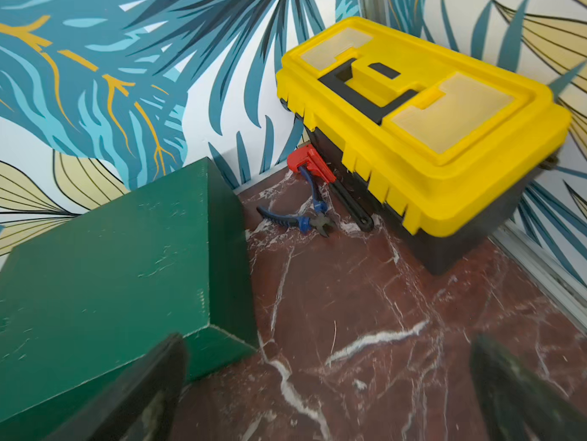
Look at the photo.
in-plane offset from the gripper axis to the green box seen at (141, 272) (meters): 0.225 left, 0.158 down
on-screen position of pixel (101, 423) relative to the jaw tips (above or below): below
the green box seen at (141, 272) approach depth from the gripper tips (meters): 0.201
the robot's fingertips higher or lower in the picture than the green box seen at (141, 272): lower
